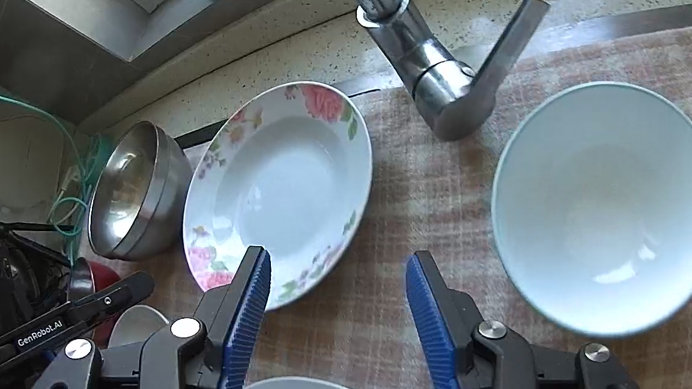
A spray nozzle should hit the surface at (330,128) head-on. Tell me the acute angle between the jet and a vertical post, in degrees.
38°
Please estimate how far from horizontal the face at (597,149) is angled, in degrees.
46°
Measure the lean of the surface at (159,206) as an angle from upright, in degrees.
10°
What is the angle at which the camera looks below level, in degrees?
56°
